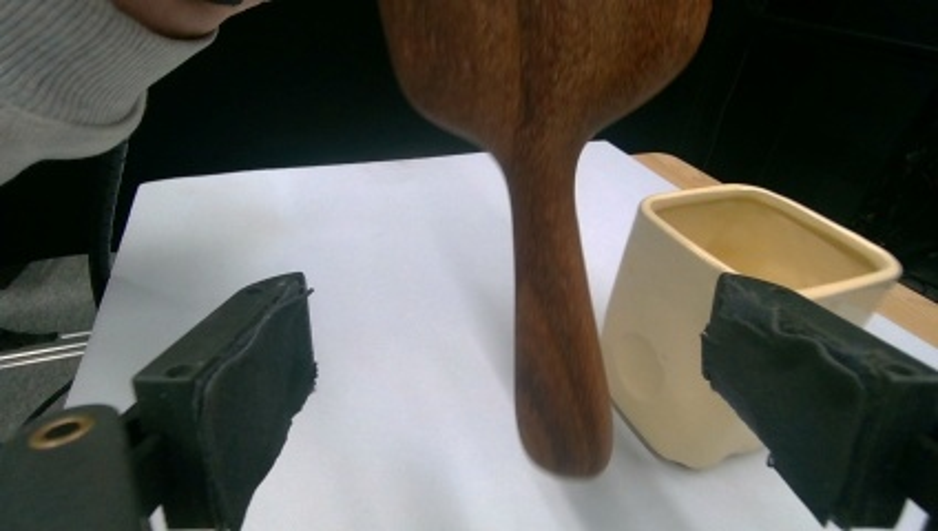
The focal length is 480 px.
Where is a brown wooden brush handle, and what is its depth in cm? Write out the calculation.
Pixel: (560, 392)
Edges: (516, 318), (591, 315)
Apparent size = √((591 − 516)² + (318 − 315)²) = 75 px
Physical size ≈ 2.2 cm
Distance from the camera = focal length × physical size / apparent size = 480 × 2.2 / 75 = 14.1 cm
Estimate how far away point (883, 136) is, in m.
1.208
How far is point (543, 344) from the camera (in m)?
0.140
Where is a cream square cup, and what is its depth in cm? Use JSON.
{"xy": [724, 226], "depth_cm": 24.6}
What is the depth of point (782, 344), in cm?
7.5
